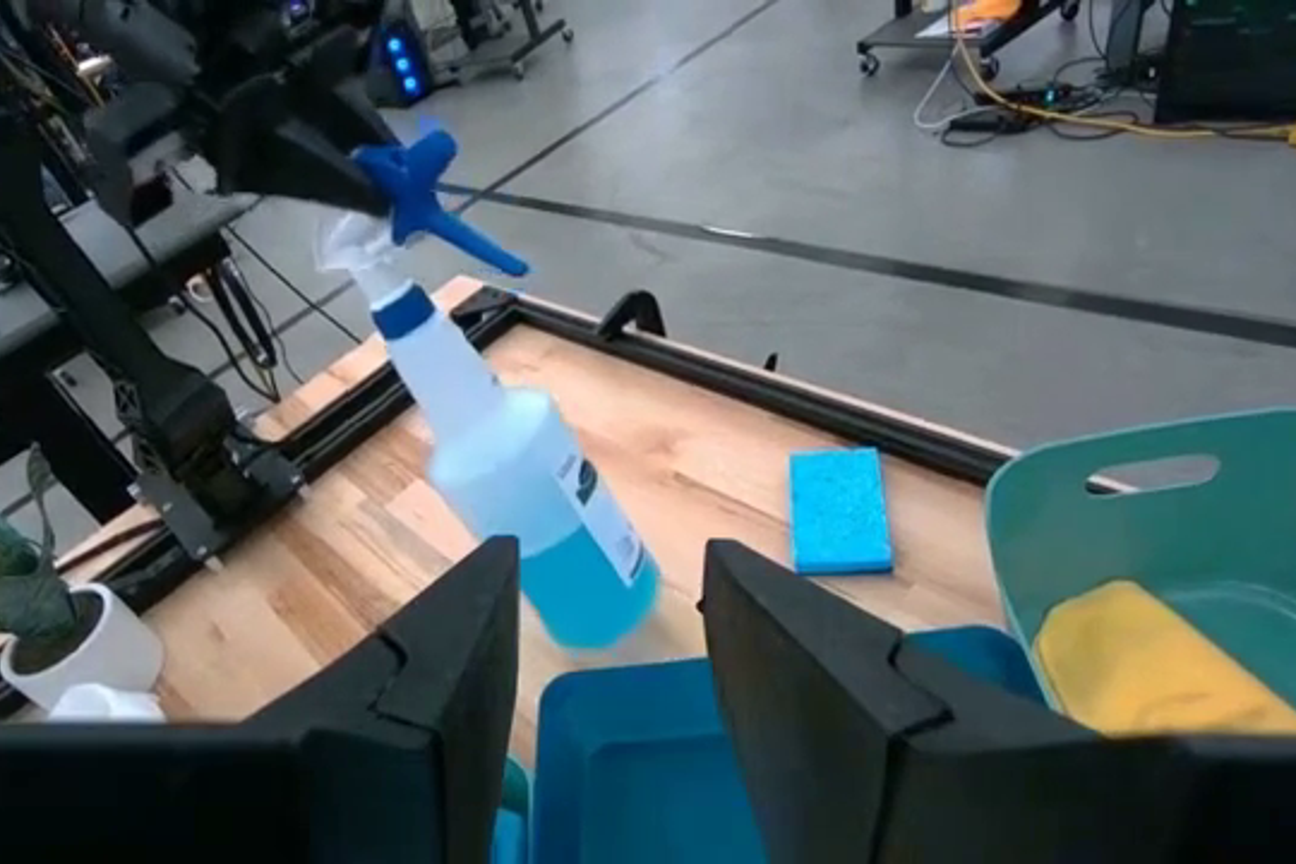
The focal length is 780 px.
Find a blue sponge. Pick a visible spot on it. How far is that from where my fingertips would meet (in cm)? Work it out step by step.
Where the fingertips would meet: pixel (617, 569), depth: about 10.9 cm
Blue sponge: pixel (841, 541), depth: about 53.1 cm
Forward = object depth - fingertip depth = 53.1 - 10.9 = 42.2 cm
Right of the fingertips: about 19.4 cm
Down from the fingertips: about 5.3 cm
Distance = sqrt(forward^2 + right^2 + down^2) = sqrt(42.2^2 + 19.4^2 + 5.3^2) = 46.7 cm
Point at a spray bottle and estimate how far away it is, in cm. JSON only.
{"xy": [517, 478], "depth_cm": 42.4}
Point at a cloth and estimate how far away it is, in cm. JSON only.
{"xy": [1141, 675], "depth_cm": 40.7}
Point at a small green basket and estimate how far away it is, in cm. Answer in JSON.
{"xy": [1203, 541], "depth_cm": 42.7}
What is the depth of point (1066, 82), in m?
2.719
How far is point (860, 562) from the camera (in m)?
0.515
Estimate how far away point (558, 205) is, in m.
3.293
